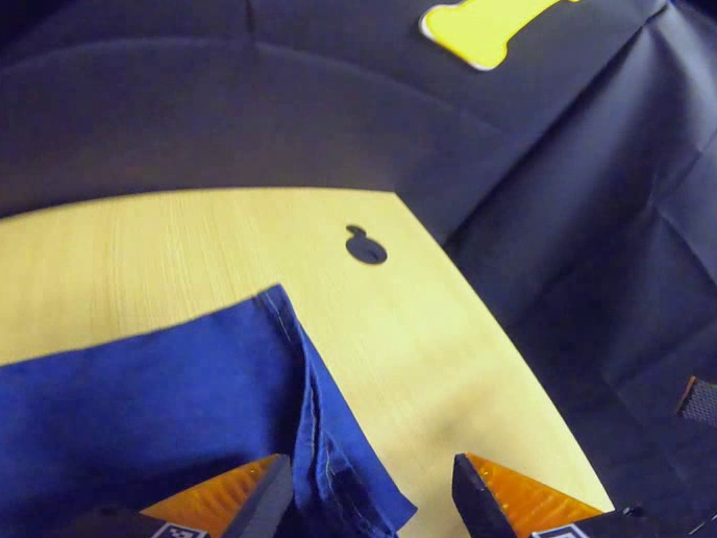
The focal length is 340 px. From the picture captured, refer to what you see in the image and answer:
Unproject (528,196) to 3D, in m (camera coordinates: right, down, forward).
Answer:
(0.298, -0.157, 0.529)

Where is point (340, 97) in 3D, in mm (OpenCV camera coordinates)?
(-22, -211, 315)

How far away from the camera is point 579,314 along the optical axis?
50.5 cm

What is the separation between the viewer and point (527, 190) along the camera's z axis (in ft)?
1.731

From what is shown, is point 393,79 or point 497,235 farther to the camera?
point 497,235

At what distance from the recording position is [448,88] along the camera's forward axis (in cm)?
34.7

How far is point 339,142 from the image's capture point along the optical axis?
1.261 ft

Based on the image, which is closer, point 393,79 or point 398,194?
point 393,79

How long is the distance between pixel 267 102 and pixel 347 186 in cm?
20.8

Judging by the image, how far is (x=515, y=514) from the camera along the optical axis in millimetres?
66

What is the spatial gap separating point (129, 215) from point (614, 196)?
70.3cm

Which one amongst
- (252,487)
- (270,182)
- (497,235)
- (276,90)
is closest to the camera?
(252,487)

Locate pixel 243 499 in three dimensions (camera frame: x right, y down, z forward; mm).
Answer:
(-41, 85, 81)

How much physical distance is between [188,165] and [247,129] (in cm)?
7.9

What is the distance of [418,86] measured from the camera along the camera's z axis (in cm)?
33.1

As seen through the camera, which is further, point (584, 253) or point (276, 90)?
point (584, 253)

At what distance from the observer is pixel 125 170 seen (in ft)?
0.914

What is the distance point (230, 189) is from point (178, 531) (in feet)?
1.363

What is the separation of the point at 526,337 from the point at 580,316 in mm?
122

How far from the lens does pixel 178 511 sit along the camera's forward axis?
6.5 centimetres

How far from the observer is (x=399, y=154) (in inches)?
17.37

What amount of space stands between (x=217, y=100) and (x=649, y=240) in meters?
0.655

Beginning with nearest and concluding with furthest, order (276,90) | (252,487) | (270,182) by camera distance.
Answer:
(252,487) → (276,90) → (270,182)
